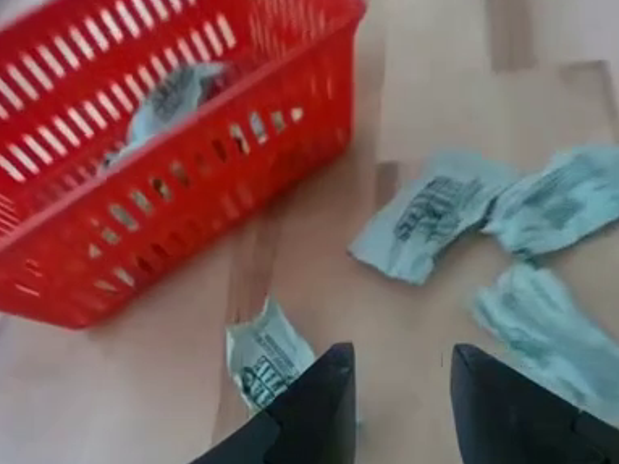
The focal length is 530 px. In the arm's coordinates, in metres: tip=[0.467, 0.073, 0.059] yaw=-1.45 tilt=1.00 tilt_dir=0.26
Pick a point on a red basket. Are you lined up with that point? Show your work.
Red basket: at (31, 236)
Spot straight below the gripper: (427, 435)
Error right in the image ≈ -0.096 m
Error up in the image ≈ 0.040 m
Image right, in the arm's axes = (cos(yaw), sin(yaw)) = (cos(-1.45), sin(-1.45)) = (0.121, -0.993)
Image up, in the arm's axes = (-sin(yaw), cos(yaw)) = (0.993, 0.121)
Move = error right × image right + error up × image up = -0.096 × (0.121, -0.993) + 0.040 × (0.993, 0.121) = (0.028, 0.100) m
Target = tip + move = (0.467, 0.073) + (0.028, 0.100) = (0.495, 0.173) m
Distance to move = √(0.028² + 0.100²) = 0.104 m
Lined up (within 0.02 m)? 0.104 ≥ 0.02, so no
